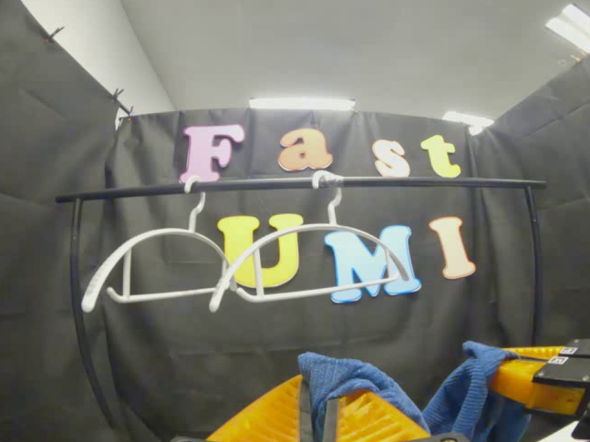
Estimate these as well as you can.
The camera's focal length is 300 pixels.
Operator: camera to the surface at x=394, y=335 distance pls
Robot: 887 millimetres.
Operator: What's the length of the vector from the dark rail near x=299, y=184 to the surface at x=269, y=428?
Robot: 390 millimetres.
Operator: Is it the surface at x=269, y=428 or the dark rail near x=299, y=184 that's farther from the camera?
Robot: The dark rail near x=299, y=184.
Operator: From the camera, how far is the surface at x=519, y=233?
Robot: 971 millimetres.
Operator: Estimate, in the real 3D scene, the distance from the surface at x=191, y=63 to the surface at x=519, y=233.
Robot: 2843 millimetres.
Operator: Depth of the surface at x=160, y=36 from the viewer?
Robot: 1785 millimetres.
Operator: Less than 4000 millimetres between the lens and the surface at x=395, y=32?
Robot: Yes.
